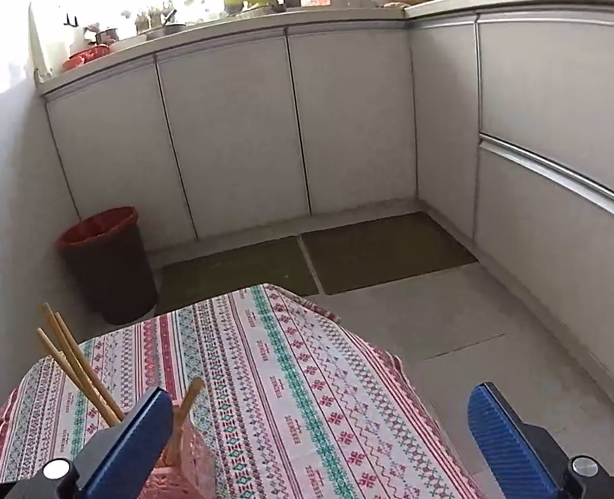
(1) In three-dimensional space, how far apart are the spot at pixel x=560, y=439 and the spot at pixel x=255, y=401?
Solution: Approx. 22.5 inches
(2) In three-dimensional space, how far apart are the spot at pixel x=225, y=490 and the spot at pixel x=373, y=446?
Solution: Approx. 6.3 inches
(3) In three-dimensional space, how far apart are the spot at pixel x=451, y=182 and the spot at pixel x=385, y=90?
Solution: Approx. 14.6 inches
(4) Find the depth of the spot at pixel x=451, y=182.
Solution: Approx. 41.9 inches
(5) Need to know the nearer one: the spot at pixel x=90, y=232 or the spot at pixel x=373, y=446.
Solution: The spot at pixel x=373, y=446
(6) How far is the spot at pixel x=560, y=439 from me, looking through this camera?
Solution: Approx. 20.1 inches
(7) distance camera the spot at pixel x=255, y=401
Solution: Approx. 16.4 inches
